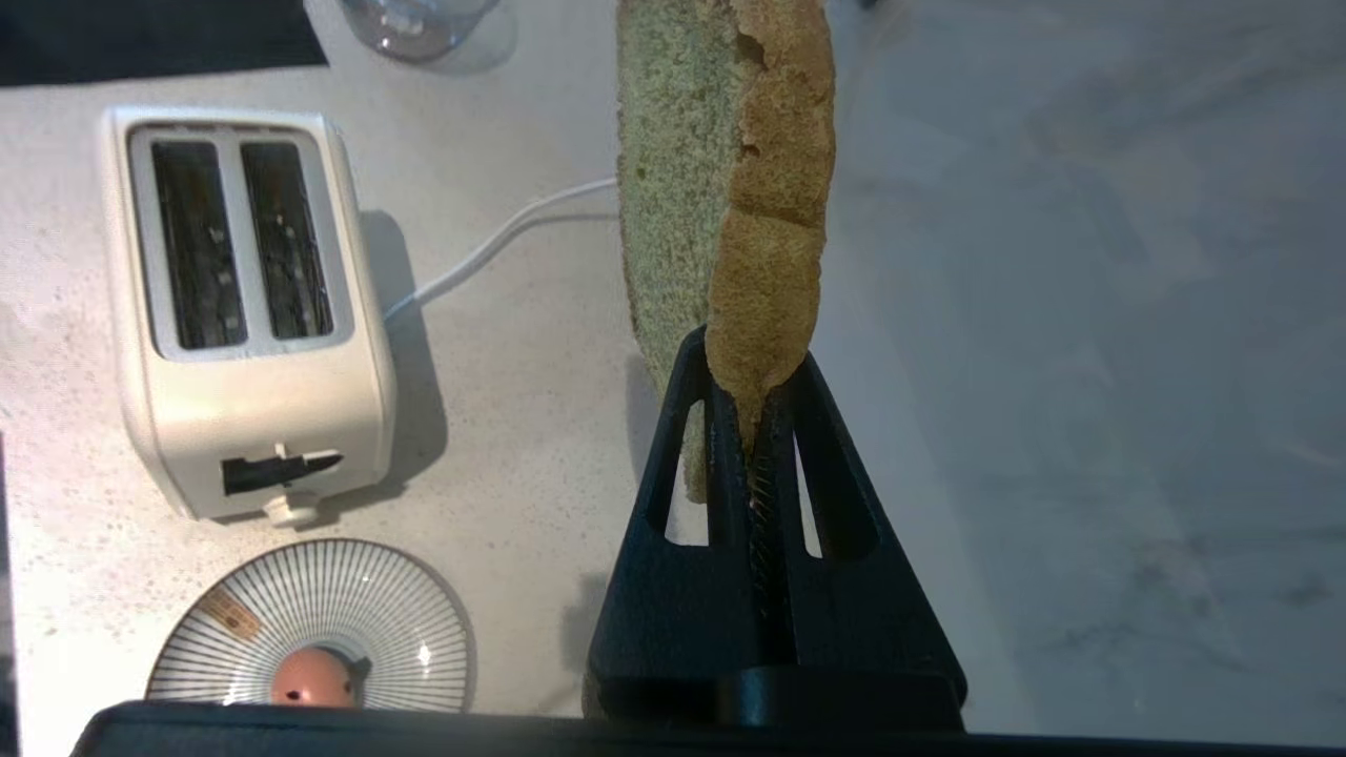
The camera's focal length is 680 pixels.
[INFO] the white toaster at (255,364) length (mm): 251
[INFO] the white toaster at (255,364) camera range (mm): 359
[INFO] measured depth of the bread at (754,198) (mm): 82
